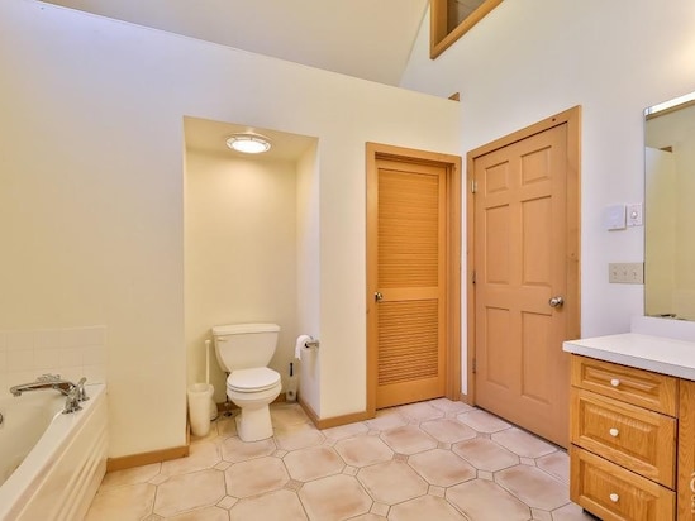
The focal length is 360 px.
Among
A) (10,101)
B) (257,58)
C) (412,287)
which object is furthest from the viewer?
(412,287)

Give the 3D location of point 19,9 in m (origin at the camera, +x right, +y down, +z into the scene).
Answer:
(-1.68, -1.29, 1.89)

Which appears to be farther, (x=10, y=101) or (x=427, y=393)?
(x=427, y=393)

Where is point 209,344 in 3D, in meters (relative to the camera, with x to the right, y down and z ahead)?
(-1.01, 0.62, 2.68)

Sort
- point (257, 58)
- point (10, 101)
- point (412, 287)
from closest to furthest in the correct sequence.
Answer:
point (10, 101), point (257, 58), point (412, 287)

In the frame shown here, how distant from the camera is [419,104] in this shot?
2.81 metres

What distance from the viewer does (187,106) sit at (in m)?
2.17

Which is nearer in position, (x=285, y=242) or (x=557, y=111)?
(x=557, y=111)

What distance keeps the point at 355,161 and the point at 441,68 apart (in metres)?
1.44

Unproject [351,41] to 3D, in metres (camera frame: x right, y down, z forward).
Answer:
(0.04, -2.12, 3.47)

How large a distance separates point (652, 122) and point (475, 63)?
149 centimetres

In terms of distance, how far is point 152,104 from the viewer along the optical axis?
2102mm

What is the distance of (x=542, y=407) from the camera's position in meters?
2.28

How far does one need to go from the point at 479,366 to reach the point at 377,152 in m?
1.82

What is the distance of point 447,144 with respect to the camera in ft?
9.55

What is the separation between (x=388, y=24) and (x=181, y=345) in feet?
11.0

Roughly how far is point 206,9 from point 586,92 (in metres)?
2.91

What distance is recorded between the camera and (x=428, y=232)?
9.64 ft

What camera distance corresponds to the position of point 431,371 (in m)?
2.96

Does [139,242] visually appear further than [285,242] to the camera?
No

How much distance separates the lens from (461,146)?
2.93 metres

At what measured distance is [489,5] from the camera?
269cm

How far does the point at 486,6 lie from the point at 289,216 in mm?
2230
